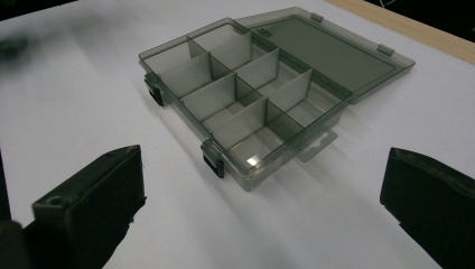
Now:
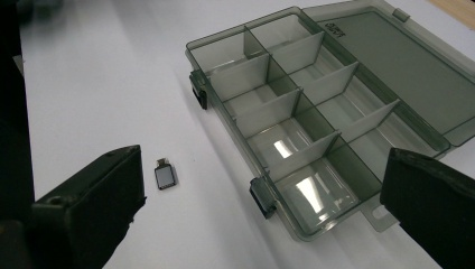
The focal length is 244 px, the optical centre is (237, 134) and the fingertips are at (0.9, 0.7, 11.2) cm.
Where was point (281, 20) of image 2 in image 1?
[218, 30]
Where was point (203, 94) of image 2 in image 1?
[157, 91]
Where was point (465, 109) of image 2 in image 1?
[370, 75]
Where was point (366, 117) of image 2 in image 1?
[287, 84]
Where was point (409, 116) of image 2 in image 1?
[323, 80]
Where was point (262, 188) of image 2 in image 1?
[209, 147]
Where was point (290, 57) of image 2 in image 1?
[228, 55]
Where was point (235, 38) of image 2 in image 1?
[181, 47]
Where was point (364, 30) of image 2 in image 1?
[289, 31]
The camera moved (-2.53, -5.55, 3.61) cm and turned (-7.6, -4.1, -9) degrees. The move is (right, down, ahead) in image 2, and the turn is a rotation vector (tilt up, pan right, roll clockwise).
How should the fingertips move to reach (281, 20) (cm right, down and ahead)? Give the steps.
Match in image 1: (218, 30)
Lens distortion: small
Corrected for the turn = (218, 30) rotated by (7.6, 4.1, 9) degrees = (255, -11)
Disparity in y = -11 - 20 = -31 px
Pixels from centre = -11 - 134 = -145 px
Depth = (focal length * move down - pixels from centre * move ahead) / disparity = (244 * (-5.55) - (-145) * 3.61) / (-31) = (-1354.2 - (-523.45)) / (-31) = -830.75 / (-31) = 26.8 cm
Right of the camera = (x - centre x) * depth / focal length = (281 - 237) * 26.8 / 244 = 4.8 cm
Down from the camera = (y - centre y) * depth / focal length = (20 - 134) * 26.8 / 244 = -12.5 cm
Offset = (right, down, depth) - fingertips = (4.8, -12.5, 26.8) - (0.9, 0.7, 11.2) = (3.9, -13.2, 15.6) cm
Between the fingers? no
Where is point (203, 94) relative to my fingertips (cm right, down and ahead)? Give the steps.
Match in image 1: (157, 91)
Lens distortion: small
Corrected for the turn = (157, 91) rotated by (7.6, 4.1, 9) degrees = (184, 47)
Disparity in y = 47 - 94 = -47 px
Pixels from centre = 47 - 134 = -87 px
Depth = (focal length * move down - pixels from centre * move ahead) / disparity = (244 * (-5.55) - (-87) * 3.61) / (-47) = (-1354.2 - (-314.07)) / (-47) = -1040.13 / (-47) = 22.1 cm
Right of the camera = (x - centre x) * depth / focal length = (203 - 237) * 22.1 / 244 = -3.1 cm
Down from the camera = (y - centre y) * depth / focal length = (94 - 134) * 22.1 / 244 = -3.6 cm
Offset = (right, down, depth) - fingertips = (-3.1, -3.6, 22.1) - (0.9, 0.7, 11.2) = (-4.0, -4.3, 10.9) cm
Between the fingers? no
